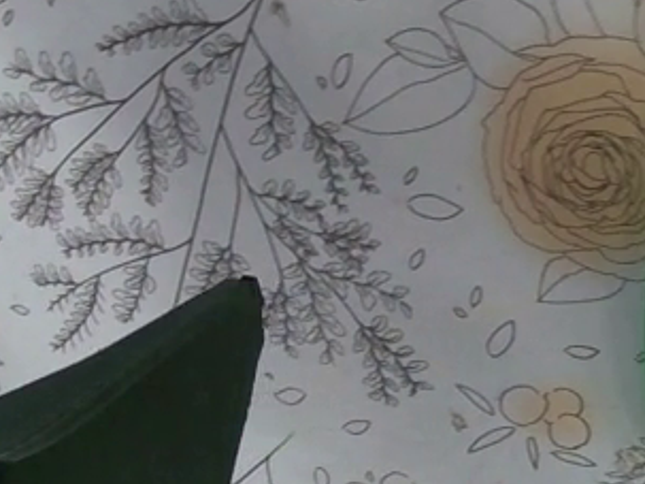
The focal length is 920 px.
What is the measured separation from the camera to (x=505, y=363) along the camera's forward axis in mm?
169

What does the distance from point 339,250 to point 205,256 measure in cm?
3.0

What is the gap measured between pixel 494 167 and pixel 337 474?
81 mm

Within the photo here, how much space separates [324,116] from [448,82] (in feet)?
0.081

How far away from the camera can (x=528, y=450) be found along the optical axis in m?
0.175

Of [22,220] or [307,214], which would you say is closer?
[307,214]

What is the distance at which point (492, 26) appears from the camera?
0.144m

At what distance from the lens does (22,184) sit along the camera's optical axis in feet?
0.672

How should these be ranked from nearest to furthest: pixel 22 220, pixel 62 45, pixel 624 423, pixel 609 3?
pixel 609 3 → pixel 624 423 → pixel 62 45 → pixel 22 220

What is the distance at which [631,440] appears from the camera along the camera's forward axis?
0.164 meters

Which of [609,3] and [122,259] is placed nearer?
[609,3]

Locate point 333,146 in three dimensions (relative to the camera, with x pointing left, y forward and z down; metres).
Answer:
(-0.002, 0.167, -0.017)

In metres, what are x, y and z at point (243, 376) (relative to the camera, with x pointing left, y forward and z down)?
(0.011, 0.148, 0.021)

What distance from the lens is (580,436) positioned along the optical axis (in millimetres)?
168

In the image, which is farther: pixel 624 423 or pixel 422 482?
pixel 422 482

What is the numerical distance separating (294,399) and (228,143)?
56 millimetres

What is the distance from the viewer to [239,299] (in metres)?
0.144

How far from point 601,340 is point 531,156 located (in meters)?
0.036

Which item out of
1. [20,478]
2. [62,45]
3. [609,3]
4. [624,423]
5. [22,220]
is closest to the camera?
[20,478]

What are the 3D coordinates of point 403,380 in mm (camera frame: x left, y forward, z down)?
(-16, 181, 27)

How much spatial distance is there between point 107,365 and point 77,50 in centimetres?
9.0

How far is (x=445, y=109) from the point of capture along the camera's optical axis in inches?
6.04

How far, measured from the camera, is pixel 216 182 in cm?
18.2
